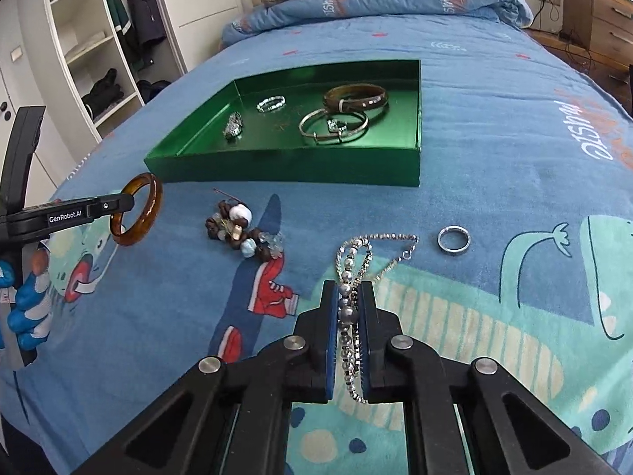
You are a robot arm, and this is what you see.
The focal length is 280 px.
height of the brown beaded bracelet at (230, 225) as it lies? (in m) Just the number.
0.018
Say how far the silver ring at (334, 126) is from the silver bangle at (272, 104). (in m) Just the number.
0.135
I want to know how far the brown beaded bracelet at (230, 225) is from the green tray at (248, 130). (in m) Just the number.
0.168
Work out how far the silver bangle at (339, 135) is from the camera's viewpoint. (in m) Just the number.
0.249
